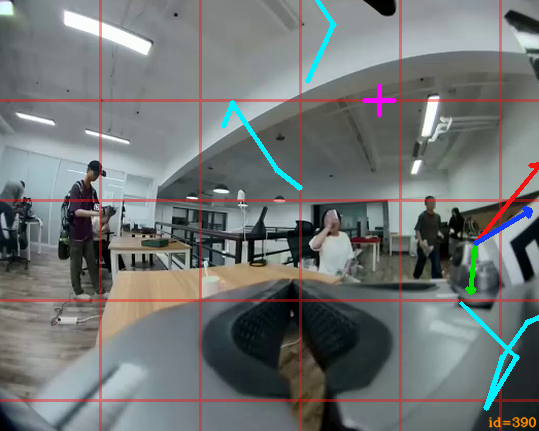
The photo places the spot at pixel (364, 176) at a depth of 16.5 ft.
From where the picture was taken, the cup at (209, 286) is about 2.1 ft away.
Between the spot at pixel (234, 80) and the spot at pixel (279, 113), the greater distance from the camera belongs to the spot at pixel (234, 80).
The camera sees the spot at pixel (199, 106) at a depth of 8.8 ft.
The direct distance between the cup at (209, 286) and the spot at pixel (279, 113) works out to 4.6 ft.
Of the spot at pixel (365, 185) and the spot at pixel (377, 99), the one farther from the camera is the spot at pixel (365, 185).
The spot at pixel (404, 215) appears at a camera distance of 14.6 ft.
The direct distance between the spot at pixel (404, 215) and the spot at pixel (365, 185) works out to 6.2 ft.
